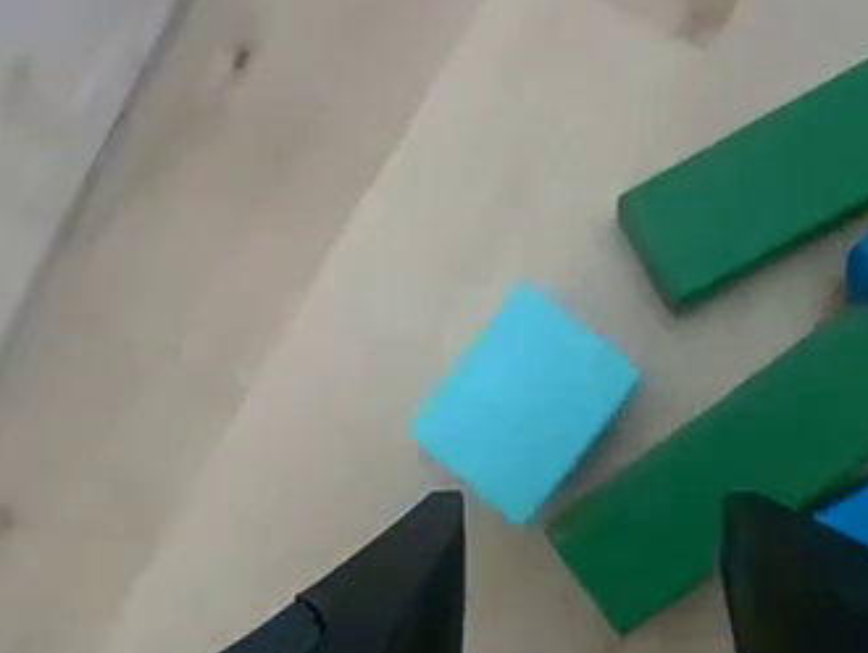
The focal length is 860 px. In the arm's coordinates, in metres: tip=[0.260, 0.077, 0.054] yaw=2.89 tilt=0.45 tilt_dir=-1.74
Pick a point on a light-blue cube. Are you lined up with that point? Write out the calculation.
Light-blue cube: at (524, 401)
Where the gripper would land: (576, 526)
Error right in the image ≈ -0.009 m
Error up in the image ≈ 0.023 m
Image right, in the arm's axes = (cos(yaw), sin(yaw)) = (cos(2.89), sin(2.89)) = (-0.969, 0.249)
Image up, in the arm's axes = (-sin(yaw), cos(yaw)) = (-0.249, -0.969)
Move = error right × image right + error up × image up = -0.009 × (-0.969, 0.249) + 0.023 × (-0.249, -0.969) = (0.003, -0.025) m
Goal = tip + move = (0.260, 0.077) + (0.003, -0.025) = (0.263, 0.052) m
Length of the move = √(0.003² + (-0.025)²) = 0.025 m
Lined up (within 0.02 m)? 0.025 ≥ 0.02, so no
